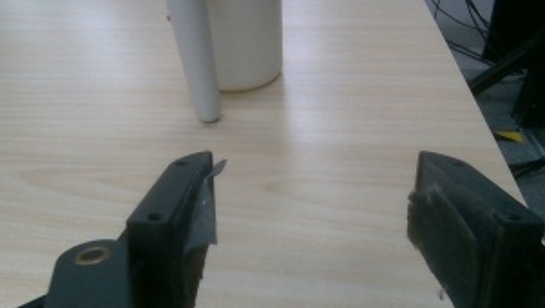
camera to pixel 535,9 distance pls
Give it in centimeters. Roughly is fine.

110 cm

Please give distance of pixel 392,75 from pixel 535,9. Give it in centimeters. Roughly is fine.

109 cm

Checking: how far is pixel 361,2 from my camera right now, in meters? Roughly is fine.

0.42 m

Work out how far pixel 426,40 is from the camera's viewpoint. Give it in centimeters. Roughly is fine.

34 cm

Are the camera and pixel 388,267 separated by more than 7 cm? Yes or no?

yes

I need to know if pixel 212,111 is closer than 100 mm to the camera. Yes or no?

no

